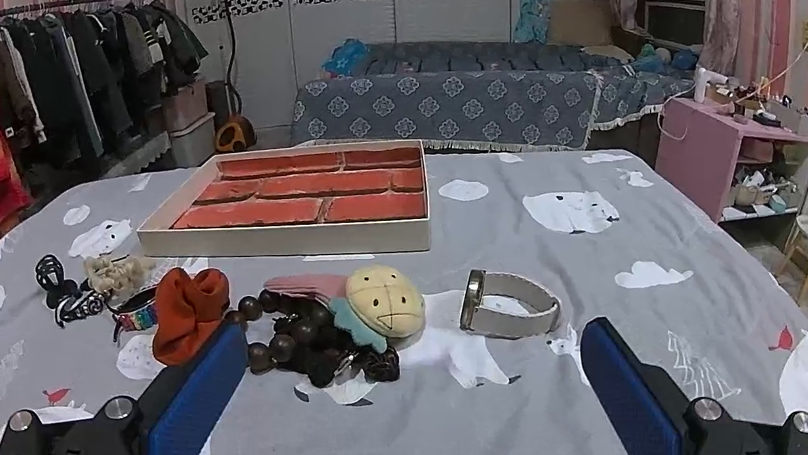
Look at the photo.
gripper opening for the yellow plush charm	6.0 cm
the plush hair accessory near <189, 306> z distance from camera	24.3 cm
